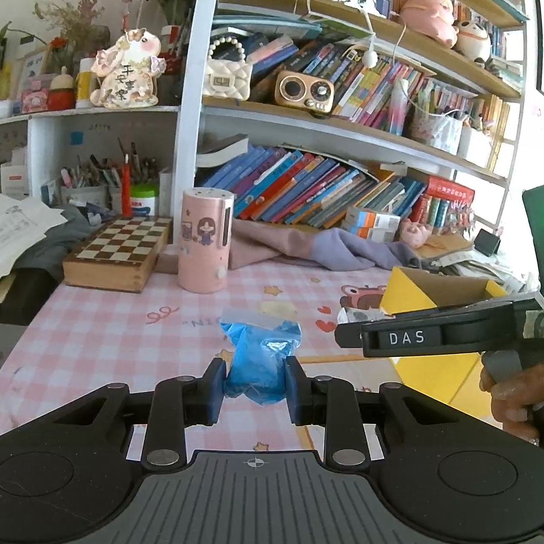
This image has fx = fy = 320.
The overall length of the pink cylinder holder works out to 6.9 inches.
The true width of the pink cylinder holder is 3.2 inches.
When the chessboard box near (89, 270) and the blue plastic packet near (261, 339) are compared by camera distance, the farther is the chessboard box.
